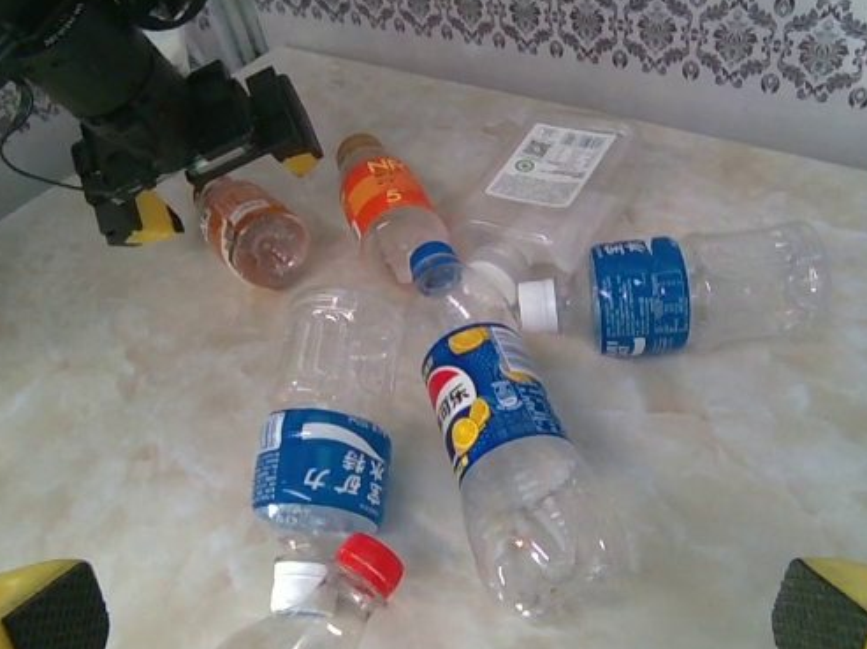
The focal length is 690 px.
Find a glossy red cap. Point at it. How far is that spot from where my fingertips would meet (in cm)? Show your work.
Where the fingertips would meet: at (442, 594), depth ≈ 9.3 cm
Glossy red cap: at (361, 554), depth ≈ 29.7 cm
Forward = object depth - fingertip depth = 29.7 - 9.3 = 20.4 cm
Right of the fingertips ≈ -3.4 cm
Down from the fingertips ≈ 6.0 cm
Straight-line distance = sqrt(forward^2 + right^2 + down^2) = sqrt(20.4^2 + (-3.4)^2 + 6.0^2) = 21.5 cm
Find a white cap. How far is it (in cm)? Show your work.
Location: (537, 294)
Edge pixels: (535, 281), (540, 330)
Apparent size = sqrt((540 - 535)^2 + (330 - 281)^2) = 49 px
Real size ≈ 2.8 cm
Distance from the camera = focal length * real size / apparent size = 690 * 2.8 / 49 = 39.4 cm
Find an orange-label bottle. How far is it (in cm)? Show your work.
Location: (380, 185)
Edge pixels: (343, 208), (414, 178)
Apparent size = sqrt((414 - 343)^2 + (208 - 178)^2) = 77 px
Real size ≈ 5.3 cm
Distance from the camera = focal length * real size / apparent size = 690 * 5.3 / 77 = 47.5 cm
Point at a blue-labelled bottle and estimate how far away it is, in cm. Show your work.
Location: (322, 466)
Edge pixels: (310, 591), (341, 288)
Apparent size = sqrt((341 - 310)^2 + (591 - 288)^2) = 305 px
Real size ≈ 14.9 cm
Distance from the camera = focal length * real size / apparent size = 690 * 14.9 / 305 = 33.7 cm
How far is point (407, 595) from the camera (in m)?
0.33
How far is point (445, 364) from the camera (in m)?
0.35
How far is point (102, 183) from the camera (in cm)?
40.0
